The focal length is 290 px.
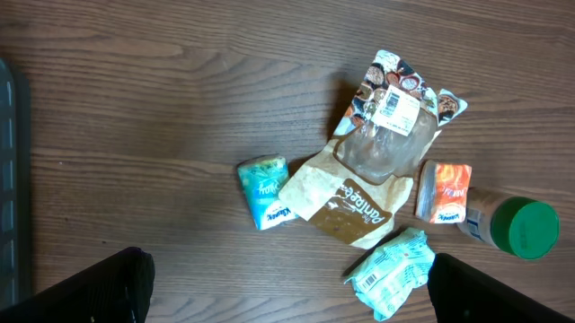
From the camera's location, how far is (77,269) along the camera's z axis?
0.32 metres

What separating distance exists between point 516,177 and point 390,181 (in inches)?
8.29

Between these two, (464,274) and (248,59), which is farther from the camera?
(248,59)

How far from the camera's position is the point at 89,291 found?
0.227 feet

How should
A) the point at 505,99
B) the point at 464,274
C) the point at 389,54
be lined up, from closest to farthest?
the point at 464,274 < the point at 389,54 < the point at 505,99

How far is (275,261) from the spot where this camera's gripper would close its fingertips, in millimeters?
274

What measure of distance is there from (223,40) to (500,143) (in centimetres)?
38.4

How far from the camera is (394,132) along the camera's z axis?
304mm

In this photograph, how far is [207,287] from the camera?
1.127ft

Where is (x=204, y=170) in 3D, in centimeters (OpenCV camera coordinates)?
(-9.5, 0.9, 32.9)

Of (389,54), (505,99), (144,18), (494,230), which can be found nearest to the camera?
(389,54)

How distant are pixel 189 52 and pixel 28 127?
17.9 centimetres

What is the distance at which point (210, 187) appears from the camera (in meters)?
0.33

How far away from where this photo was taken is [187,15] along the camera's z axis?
12.24 inches

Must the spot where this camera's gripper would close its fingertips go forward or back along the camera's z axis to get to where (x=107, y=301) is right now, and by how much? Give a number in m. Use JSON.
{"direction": "back", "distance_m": 0.018}

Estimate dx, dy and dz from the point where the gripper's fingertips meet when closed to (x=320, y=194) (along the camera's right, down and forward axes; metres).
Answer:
(0.034, -0.001, 0.209)

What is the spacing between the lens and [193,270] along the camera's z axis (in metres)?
0.34

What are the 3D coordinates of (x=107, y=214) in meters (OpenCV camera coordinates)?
(-0.198, 0.057, 0.316)

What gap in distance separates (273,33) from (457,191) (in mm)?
288

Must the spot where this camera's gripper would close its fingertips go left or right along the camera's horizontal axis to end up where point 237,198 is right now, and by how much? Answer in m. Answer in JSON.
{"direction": "left", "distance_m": 0.058}

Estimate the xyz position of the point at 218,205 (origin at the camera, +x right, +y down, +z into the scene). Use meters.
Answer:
(-0.081, 0.050, 0.336)

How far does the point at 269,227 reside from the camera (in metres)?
0.35

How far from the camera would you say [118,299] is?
0.267 feet

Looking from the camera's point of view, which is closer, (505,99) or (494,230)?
(494,230)

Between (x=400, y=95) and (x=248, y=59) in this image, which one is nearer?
(x=400, y=95)

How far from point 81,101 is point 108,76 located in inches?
1.50

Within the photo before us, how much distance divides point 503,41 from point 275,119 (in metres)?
0.32
